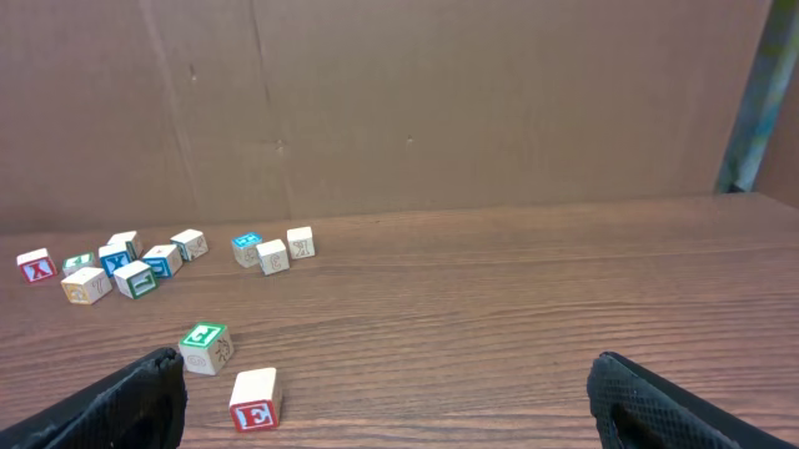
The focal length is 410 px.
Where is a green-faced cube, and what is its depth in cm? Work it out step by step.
Pixel: (134, 276)
Edges: (127, 264), (143, 294)
Apparent size = √((143 − 127)² + (294 − 264)²) = 34 px
True size ≈ 3.9 cm
Distance from the camera = focal length × true size ÷ apparent size = 410 × 3.9 ÷ 34 = 47.0 cm
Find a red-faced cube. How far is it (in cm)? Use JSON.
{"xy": [34, 262], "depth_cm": 50.2}
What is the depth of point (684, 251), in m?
0.48
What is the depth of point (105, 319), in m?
0.43
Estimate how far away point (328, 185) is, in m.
0.62
